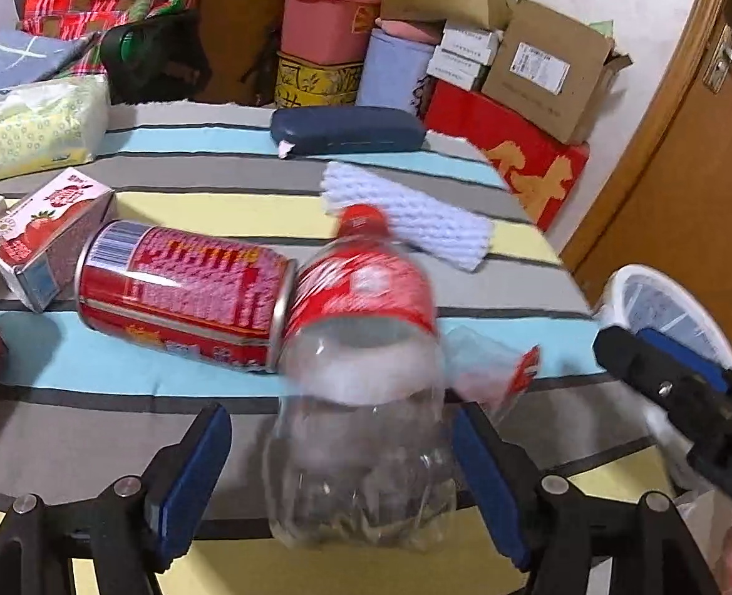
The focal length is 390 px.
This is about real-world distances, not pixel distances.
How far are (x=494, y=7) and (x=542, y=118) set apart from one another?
264 mm

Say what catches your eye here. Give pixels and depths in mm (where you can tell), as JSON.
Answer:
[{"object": "clear wrapper", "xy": [499, 367]}, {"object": "red can", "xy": [186, 292], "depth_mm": 123}, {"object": "striped table", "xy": [223, 205], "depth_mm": 225}, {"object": "strawberry carton", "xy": [47, 236], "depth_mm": 134}, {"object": "clear plastic bottle", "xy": [362, 431]}]

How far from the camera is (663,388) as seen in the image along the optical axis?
0.104 meters

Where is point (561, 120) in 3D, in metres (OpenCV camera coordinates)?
(0.414, -0.369, 0.668)

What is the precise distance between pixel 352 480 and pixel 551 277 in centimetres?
22.8

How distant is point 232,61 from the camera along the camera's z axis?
2.677 ft

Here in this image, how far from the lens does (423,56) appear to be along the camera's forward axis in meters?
0.773

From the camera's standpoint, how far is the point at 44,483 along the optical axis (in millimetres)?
94

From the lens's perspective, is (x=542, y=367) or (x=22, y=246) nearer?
(x=22, y=246)

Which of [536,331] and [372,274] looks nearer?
[372,274]

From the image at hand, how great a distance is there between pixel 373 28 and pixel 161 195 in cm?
87.9

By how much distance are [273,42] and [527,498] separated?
1102 millimetres

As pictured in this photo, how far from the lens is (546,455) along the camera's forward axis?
0.536 ft

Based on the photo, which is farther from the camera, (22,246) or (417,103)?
(417,103)

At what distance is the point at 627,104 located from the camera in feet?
2.254

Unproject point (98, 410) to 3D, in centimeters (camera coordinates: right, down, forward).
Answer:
(-10.7, 4.5, 12.2)

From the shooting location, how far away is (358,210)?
0.608 feet

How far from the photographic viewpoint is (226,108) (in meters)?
0.314
